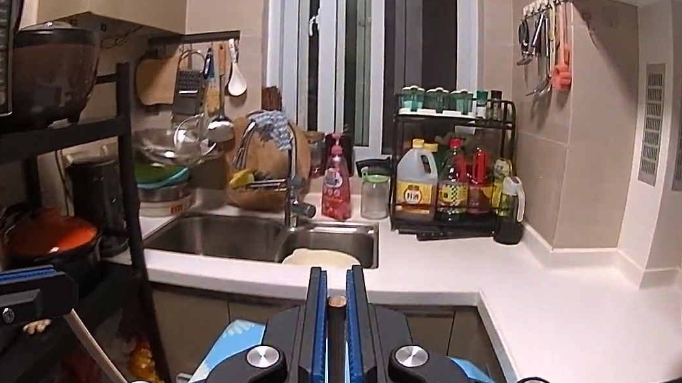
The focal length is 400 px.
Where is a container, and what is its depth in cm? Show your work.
Pixel: (416, 169)
Edges: (414, 220), (419, 138)
Size in pixels = sqrt((419 - 414)^2 + (220 - 138)^2) = 82 px
True size: about 25.3 cm
Depth = focal length * true size / size in pixels = 400 * 25.3 / 82 = 123.4 cm
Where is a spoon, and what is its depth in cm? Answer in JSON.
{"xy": [235, 86], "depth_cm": 136.3}
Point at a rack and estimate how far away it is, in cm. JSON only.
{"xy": [409, 125], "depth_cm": 131.1}
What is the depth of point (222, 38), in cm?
134.3
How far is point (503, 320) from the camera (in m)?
0.710
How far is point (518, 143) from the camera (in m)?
1.189
